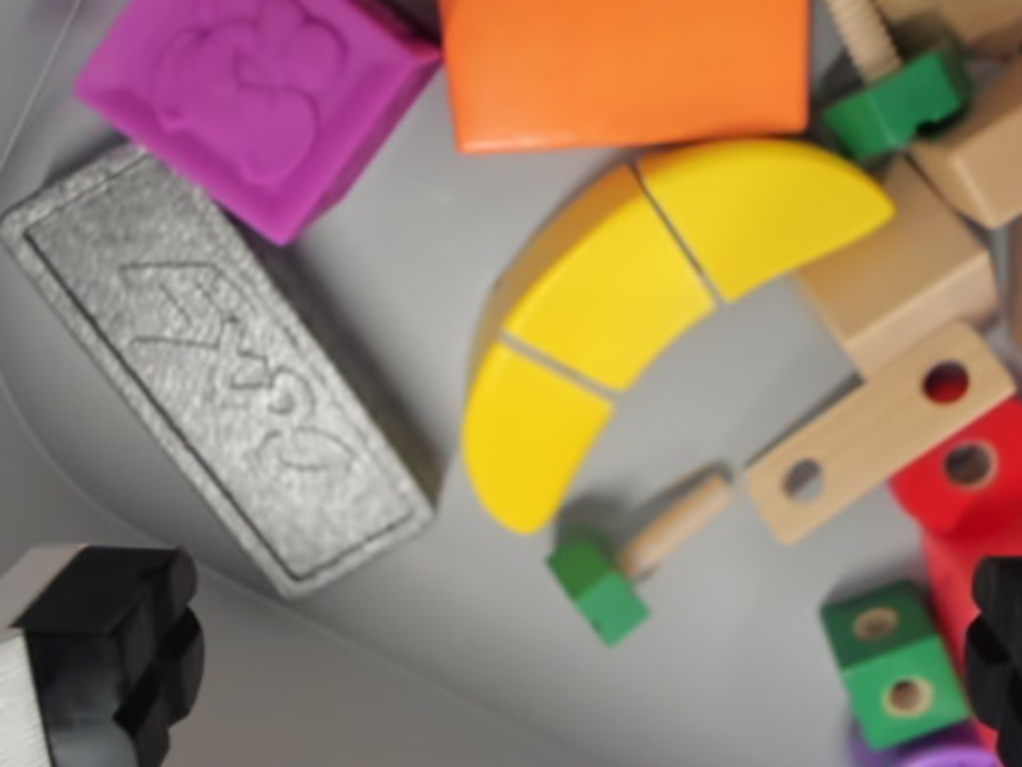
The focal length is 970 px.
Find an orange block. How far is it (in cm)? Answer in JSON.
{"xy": [649, 48], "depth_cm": 24.4}
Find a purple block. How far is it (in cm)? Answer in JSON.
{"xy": [254, 66], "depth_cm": 21.4}
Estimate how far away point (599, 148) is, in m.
0.272
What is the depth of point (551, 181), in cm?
27.4
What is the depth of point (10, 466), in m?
0.259
